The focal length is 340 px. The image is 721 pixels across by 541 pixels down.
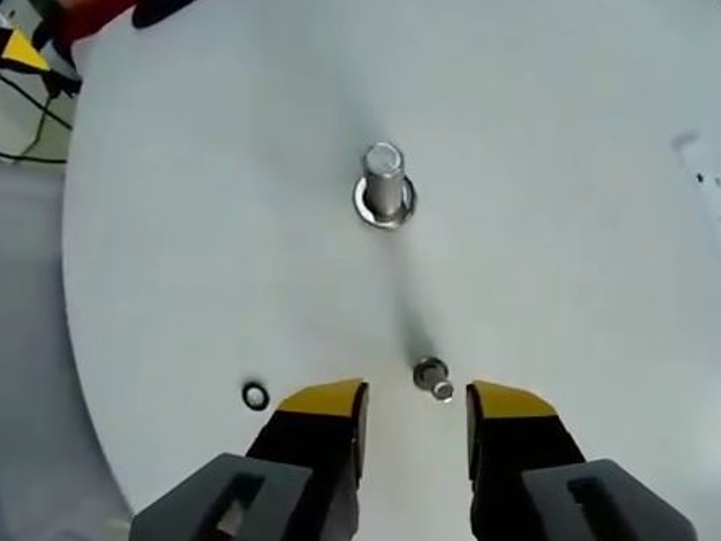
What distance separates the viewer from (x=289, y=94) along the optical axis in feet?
0.771

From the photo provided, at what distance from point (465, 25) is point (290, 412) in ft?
1.017

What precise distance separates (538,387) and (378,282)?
123mm

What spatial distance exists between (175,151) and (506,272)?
0.262m

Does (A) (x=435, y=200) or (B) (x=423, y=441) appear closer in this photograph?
(B) (x=423, y=441)

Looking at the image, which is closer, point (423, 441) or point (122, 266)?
point (423, 441)

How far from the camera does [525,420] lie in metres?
0.079

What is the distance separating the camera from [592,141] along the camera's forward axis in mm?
207

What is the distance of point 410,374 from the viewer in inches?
7.78

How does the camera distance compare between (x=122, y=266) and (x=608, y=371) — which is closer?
(x=608, y=371)

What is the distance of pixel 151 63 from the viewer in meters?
0.263

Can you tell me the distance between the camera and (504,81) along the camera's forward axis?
8.71 inches

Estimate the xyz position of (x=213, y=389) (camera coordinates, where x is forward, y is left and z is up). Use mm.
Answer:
(207, 100, -81)

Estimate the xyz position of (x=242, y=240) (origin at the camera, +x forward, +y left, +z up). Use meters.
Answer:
(0.220, 0.079, 0.019)

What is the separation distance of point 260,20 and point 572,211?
0.321 metres

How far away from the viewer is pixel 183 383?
8.25 inches

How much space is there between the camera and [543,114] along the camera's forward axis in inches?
8.43

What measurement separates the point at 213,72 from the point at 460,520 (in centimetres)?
39.9

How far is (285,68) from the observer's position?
240 millimetres

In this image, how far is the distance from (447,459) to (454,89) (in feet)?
0.841

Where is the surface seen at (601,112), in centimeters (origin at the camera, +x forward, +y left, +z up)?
(21.0, -19.7, 12.8)
